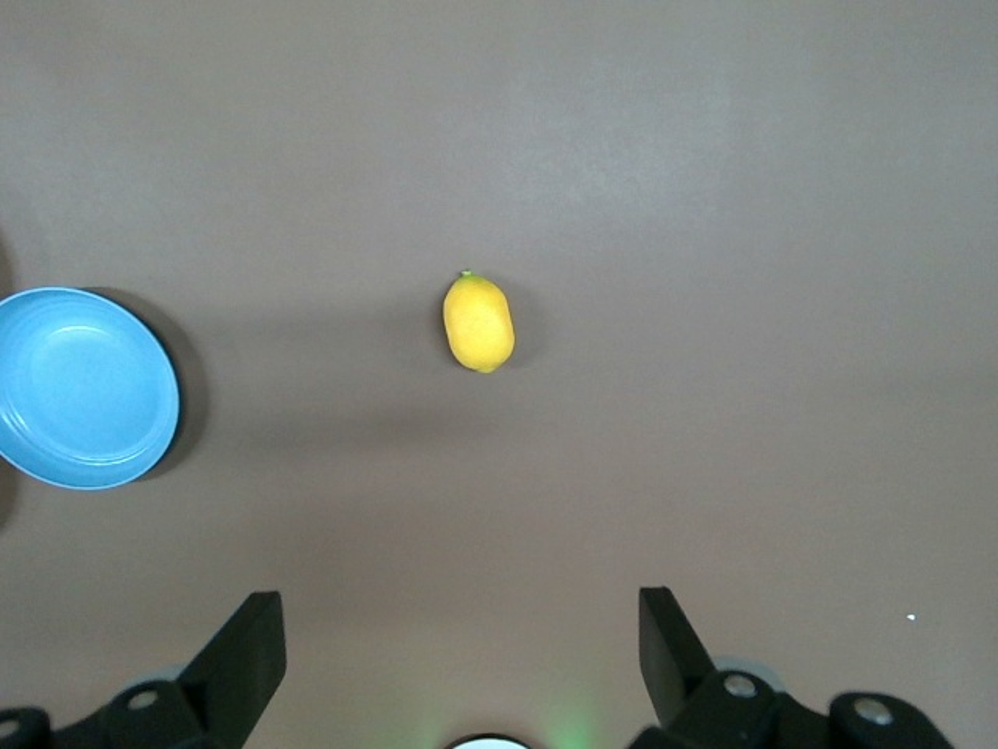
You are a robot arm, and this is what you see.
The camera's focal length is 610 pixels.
- How far apart are the jaw tips and the lemon located at x=476, y=308 in centimeters?
= 37.9
